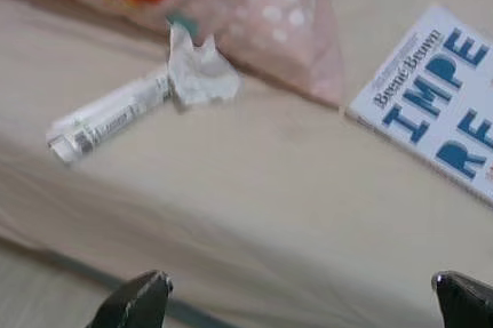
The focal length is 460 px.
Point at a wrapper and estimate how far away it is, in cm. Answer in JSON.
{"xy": [138, 97], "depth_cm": 43.2}
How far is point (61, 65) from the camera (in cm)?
45.2
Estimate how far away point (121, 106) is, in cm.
42.6
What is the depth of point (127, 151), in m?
0.420
